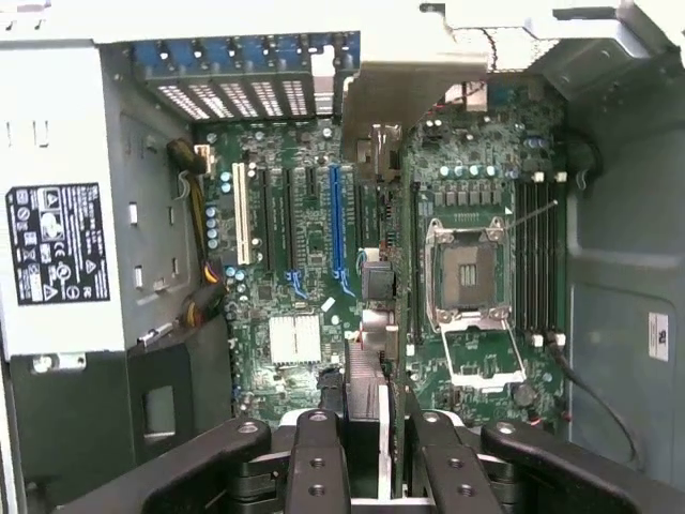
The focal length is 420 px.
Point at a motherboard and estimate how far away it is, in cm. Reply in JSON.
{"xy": [443, 254], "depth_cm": 37.6}
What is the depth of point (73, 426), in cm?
23.3
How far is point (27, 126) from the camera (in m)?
0.221
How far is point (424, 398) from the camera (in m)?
0.386
